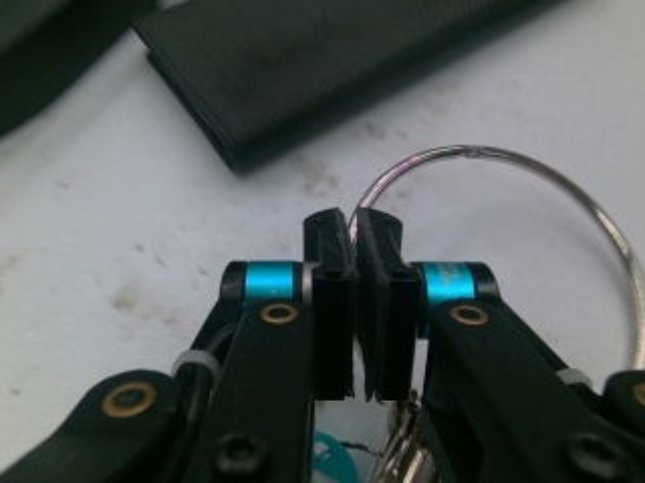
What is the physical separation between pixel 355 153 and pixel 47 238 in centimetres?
11.5

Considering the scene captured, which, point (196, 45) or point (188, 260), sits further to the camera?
point (196, 45)

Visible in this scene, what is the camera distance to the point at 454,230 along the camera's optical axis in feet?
0.475

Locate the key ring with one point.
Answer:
(529, 202)

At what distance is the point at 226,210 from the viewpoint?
0.505 ft

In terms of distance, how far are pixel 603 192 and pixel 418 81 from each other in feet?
0.263

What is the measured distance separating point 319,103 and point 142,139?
74mm

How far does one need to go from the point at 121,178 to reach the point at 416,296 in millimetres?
129

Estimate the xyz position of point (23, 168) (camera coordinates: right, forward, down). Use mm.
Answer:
(-119, 170, -29)

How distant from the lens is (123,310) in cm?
13.7

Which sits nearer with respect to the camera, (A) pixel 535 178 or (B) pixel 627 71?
(A) pixel 535 178

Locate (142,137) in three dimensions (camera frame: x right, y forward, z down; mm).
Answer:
(-73, 173, -42)

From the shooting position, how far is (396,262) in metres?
0.088

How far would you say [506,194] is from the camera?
151 mm

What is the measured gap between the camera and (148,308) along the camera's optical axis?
137mm

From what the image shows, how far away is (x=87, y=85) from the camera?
0.627 ft

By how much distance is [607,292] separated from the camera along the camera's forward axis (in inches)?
5.18
